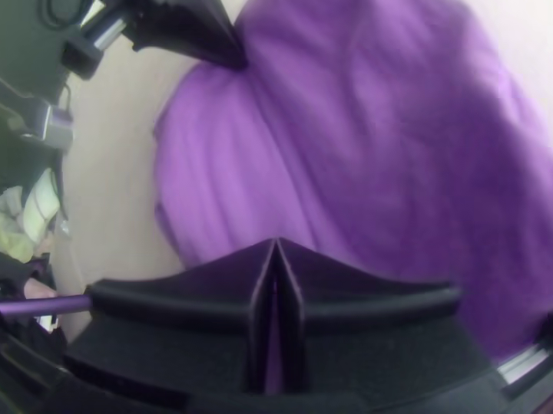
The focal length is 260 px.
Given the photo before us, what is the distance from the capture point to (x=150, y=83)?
248mm

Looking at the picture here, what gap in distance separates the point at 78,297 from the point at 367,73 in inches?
17.81

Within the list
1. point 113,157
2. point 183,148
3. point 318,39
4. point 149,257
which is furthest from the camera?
point 113,157

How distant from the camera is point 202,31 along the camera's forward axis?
132 millimetres

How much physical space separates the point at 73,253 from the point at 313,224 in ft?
1.525

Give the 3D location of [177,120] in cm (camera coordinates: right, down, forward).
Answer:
(-6.5, -5.5, 15.6)

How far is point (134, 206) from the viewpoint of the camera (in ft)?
0.824

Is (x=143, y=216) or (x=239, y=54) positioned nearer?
(x=239, y=54)

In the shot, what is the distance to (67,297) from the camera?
29.1 cm

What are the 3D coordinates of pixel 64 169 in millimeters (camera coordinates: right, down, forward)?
(-436, -63, 411)

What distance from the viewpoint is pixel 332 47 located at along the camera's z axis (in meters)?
0.124

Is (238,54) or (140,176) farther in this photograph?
(140,176)

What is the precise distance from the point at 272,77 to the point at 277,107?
2.1cm

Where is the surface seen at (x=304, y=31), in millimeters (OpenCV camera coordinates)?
(17, -104, 131)

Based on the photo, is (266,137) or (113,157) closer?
(266,137)

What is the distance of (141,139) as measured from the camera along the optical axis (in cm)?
24.8

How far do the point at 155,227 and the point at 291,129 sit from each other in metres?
0.165

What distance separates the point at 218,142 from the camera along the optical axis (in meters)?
0.150

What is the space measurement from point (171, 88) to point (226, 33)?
0.360 ft

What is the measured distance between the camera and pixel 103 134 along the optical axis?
0.305 m

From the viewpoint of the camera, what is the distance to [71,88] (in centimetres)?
45.5

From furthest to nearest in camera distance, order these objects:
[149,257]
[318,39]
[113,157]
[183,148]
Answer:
[113,157], [149,257], [183,148], [318,39]

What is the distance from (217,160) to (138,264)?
0.579 ft
